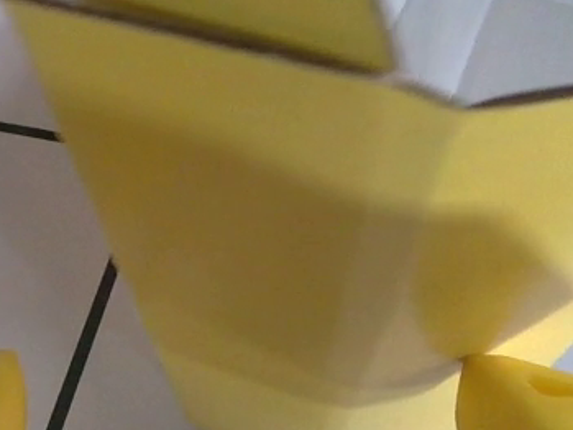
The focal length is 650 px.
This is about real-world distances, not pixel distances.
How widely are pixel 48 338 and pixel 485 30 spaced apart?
0.182 m

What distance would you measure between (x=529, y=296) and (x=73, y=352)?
0.126 meters

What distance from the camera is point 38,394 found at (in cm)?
16.6

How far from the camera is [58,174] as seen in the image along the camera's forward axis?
20.0cm

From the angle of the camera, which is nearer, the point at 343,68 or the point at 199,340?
the point at 343,68

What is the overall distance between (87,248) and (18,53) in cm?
8.8

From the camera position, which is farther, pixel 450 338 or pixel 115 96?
pixel 450 338

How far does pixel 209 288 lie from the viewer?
0.281ft

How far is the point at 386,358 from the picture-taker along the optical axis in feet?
0.310

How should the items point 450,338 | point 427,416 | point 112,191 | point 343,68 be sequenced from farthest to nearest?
point 427,416 → point 450,338 → point 112,191 → point 343,68

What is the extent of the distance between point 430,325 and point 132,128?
4.7cm

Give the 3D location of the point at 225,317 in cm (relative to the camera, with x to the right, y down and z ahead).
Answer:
(-0.9, 1.4, 9.3)

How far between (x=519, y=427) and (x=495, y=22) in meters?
0.192

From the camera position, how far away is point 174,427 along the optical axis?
0.164 meters

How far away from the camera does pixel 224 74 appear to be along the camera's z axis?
0.167 ft

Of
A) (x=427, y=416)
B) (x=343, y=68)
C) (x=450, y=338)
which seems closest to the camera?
(x=343, y=68)

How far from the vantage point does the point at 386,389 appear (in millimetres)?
107

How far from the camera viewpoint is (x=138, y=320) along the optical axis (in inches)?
6.99

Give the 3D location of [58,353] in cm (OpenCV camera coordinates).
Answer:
(-6.1, 3.7, 17.2)

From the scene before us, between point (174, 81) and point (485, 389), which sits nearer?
point (174, 81)

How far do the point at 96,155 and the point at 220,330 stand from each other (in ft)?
0.134

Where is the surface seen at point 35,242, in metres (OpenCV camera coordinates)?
(-0.074, 0.008, 0.188)

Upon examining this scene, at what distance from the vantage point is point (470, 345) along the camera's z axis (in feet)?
0.316
